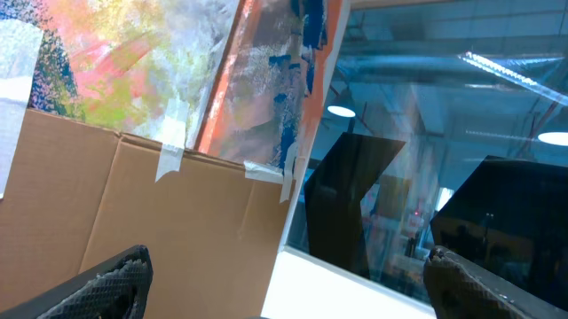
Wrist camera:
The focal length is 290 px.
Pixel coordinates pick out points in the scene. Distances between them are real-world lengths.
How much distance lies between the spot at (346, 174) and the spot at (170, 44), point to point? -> ~616 millimetres
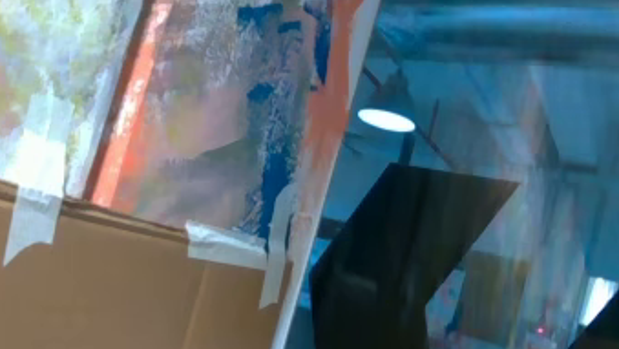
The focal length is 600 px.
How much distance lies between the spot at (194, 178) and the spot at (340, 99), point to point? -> ~345 millimetres
